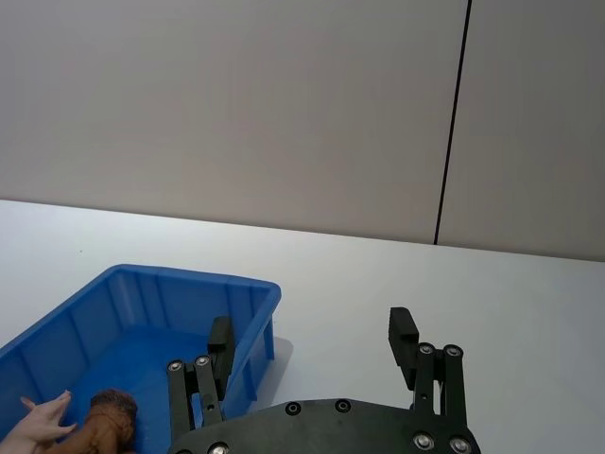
How far from the camera would you say point x=95, y=16 is?
Approximately 504 millimetres

Depth of point x=410, y=162 from the viewer?
Approximately 493 millimetres

Estimate depth: point x=419, y=188.
Approximately 506 millimetres

